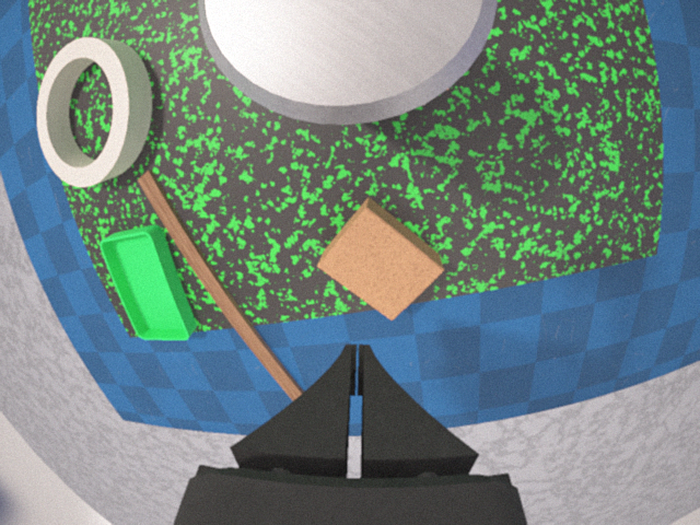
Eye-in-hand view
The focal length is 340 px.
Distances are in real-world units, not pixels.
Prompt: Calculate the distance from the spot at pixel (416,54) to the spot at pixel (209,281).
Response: approx. 208 millimeters

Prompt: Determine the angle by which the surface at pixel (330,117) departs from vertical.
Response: approx. 44 degrees

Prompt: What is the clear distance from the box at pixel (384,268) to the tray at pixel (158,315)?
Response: approx. 113 millimeters

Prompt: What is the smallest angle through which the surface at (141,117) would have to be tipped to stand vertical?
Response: approx. 0 degrees

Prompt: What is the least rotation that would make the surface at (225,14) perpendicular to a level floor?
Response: approx. 90 degrees

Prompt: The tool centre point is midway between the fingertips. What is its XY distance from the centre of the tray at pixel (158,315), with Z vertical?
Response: approx. 168 millimeters

